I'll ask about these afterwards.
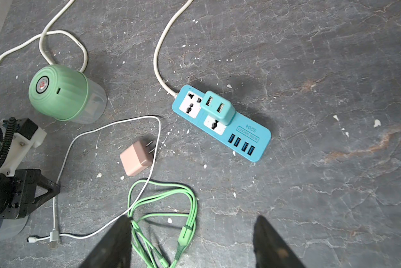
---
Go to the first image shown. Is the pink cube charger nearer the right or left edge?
left
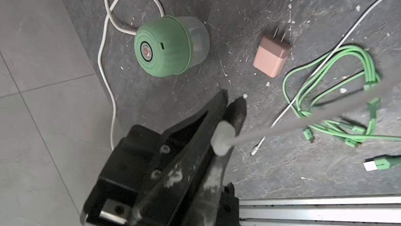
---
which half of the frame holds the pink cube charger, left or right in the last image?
right
